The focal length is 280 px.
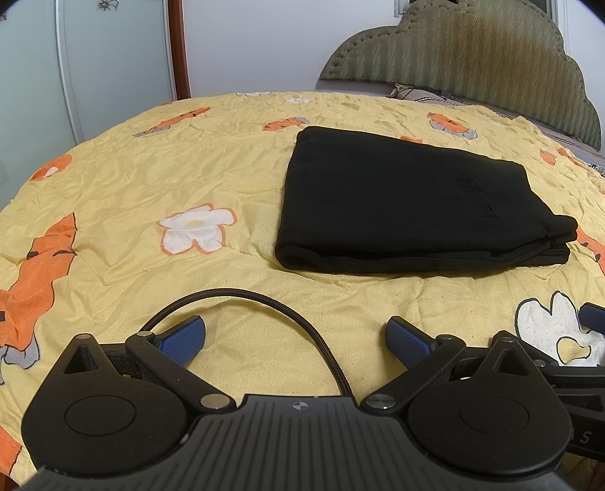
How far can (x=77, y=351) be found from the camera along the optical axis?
70mm

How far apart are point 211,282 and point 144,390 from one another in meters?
0.107

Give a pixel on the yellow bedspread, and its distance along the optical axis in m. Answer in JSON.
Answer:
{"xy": [188, 170], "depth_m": 0.298}

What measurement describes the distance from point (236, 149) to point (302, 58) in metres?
1.174

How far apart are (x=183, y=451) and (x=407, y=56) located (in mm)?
1535

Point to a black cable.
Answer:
(264, 302)

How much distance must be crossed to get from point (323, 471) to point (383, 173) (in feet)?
0.782

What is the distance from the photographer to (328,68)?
1170mm

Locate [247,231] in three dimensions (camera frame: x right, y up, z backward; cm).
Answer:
(-3.7, 1.4, -20.4)

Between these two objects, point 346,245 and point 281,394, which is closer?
point 281,394

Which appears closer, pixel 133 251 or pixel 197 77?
pixel 133 251

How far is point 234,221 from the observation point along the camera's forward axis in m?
0.213

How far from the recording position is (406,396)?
0.200ft

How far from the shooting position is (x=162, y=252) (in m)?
0.187

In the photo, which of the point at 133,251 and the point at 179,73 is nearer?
the point at 133,251

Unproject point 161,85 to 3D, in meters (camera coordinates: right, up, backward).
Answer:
(-0.688, 0.832, -1.102)

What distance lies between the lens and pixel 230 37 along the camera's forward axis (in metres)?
1.102

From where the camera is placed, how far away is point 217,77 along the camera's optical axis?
125.4 cm

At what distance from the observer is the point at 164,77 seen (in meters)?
1.111
